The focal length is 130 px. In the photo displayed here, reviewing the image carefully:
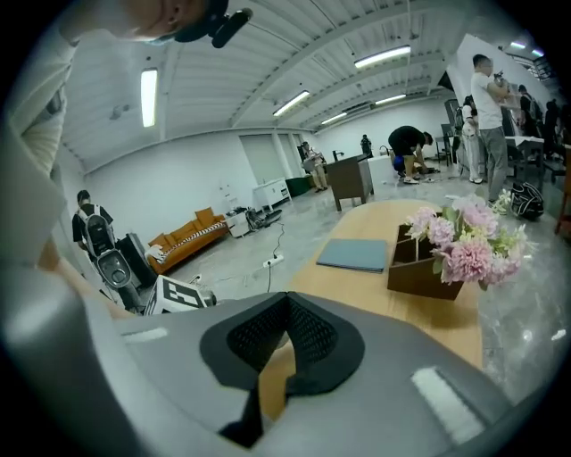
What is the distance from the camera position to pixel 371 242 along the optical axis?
0.411 metres

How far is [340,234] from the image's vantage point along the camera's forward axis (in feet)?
1.836

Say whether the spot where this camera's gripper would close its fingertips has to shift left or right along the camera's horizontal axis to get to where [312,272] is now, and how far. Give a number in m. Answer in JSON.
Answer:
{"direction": "right", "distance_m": 0.089}

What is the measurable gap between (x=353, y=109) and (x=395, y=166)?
3.233 meters

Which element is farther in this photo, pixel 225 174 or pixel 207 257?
pixel 225 174

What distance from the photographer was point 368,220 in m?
0.578

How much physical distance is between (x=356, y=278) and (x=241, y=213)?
99.89 inches

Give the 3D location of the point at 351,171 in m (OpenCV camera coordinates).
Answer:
(0.836, -0.724, 1.598)

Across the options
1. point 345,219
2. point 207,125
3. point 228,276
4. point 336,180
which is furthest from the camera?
point 207,125

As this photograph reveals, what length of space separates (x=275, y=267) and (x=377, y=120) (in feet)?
19.973

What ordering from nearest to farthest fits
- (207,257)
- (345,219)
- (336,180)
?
1. (345,219)
2. (336,180)
3. (207,257)

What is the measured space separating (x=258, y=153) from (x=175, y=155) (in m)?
2.521

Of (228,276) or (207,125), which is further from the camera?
(207,125)

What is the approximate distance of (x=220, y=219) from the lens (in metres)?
2.793

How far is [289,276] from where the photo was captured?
1094mm

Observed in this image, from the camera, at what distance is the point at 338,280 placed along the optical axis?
345 mm

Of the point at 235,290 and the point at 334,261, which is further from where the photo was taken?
the point at 235,290

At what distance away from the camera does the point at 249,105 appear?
2384mm

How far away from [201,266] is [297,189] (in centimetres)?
367.2

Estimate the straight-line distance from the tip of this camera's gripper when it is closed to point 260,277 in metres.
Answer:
1.212

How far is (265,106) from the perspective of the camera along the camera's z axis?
9.398 ft

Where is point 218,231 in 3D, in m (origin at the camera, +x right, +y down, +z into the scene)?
(-1.430, 0.096, 2.611)

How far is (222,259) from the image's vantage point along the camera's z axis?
187.9 centimetres

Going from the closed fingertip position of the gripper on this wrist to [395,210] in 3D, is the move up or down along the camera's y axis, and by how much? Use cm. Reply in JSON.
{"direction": "up", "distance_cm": 13.5}

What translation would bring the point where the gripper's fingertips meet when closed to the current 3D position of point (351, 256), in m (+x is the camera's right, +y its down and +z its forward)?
(0.209, 0.039, 0.285)

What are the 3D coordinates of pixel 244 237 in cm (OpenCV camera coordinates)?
(-80.7, 20.3, 244.5)

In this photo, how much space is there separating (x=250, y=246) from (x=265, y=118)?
4.070 metres
